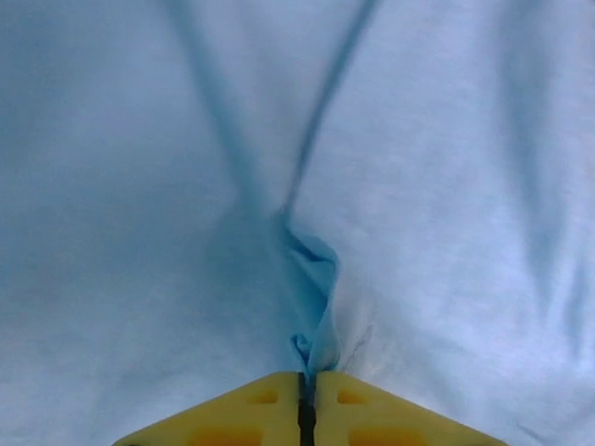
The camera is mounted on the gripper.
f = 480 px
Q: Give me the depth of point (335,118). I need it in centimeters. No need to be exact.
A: 13 cm.
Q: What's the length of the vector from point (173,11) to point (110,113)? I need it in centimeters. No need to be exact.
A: 3 cm.
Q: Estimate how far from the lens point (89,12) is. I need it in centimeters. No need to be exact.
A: 13 cm.
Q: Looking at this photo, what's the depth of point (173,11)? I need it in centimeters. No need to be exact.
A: 13 cm.
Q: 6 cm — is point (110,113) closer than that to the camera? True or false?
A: False.
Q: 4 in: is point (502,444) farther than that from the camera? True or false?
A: False.
